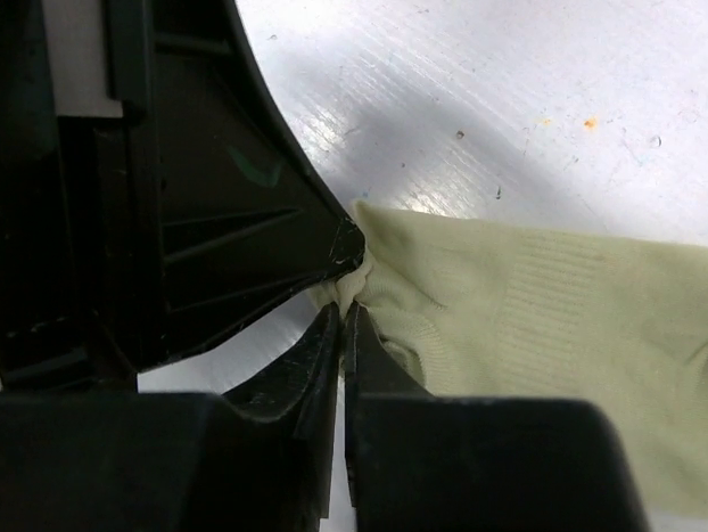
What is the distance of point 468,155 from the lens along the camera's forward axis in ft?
0.518

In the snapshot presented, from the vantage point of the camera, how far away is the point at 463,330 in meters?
0.146

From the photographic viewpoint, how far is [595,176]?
0.147 metres

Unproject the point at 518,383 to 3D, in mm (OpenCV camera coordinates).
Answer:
(52, 37, 140)

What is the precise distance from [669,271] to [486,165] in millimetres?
65

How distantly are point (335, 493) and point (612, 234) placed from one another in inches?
4.98

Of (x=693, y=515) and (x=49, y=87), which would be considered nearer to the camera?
(x=49, y=87)

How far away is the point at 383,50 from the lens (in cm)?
17.1

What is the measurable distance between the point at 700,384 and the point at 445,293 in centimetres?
7.8

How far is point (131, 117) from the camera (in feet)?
0.218

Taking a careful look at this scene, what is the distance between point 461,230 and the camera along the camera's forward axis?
0.496ft

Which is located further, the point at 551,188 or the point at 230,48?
the point at 551,188

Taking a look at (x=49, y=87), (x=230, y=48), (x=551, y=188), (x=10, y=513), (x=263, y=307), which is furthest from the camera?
(x=551, y=188)

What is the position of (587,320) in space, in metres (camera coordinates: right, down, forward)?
(0.072, 0.017, 0.137)

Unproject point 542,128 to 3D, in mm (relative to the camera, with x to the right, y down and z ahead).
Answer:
(65, -48, 153)

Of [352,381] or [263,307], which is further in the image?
[263,307]

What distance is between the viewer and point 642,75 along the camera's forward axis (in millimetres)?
148

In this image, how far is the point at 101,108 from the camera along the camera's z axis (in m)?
0.062

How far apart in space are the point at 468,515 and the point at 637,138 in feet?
0.515

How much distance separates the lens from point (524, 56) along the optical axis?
0.158m

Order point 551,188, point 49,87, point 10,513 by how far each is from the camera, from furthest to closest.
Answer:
point 551,188 > point 49,87 > point 10,513

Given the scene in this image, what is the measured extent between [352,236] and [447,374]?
0.178ft

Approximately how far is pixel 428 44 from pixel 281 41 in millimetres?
60
